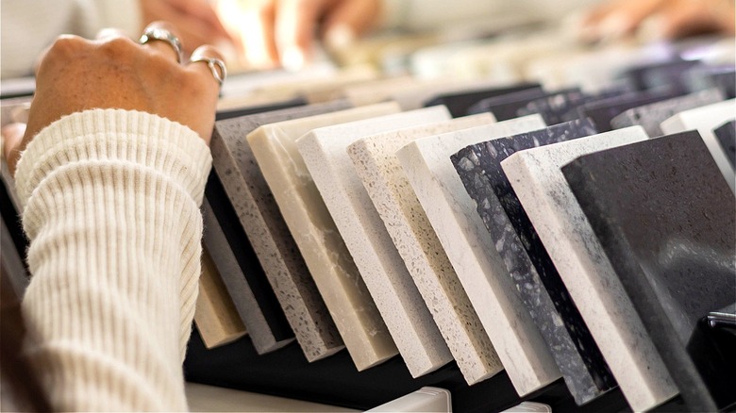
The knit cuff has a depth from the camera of fifty-one centimetres.
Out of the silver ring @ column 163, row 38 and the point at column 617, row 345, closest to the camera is the point at column 617, row 345.
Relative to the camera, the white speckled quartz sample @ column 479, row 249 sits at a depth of fifty-one centimetres.
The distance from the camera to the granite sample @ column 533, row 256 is fifty-one centimetres.
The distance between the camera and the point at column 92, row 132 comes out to fifty-two centimetres.
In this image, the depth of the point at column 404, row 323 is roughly fifty-three centimetres.
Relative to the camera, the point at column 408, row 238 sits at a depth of fifty-two centimetres.
